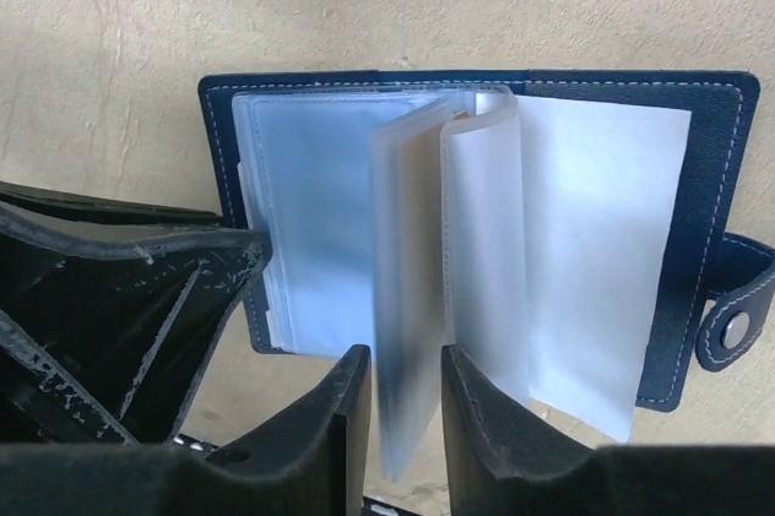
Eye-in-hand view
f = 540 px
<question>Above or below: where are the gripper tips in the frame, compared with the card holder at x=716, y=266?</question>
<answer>Below</answer>
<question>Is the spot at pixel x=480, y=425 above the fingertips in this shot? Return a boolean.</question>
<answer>False</answer>
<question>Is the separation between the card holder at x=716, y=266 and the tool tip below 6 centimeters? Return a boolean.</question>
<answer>False</answer>
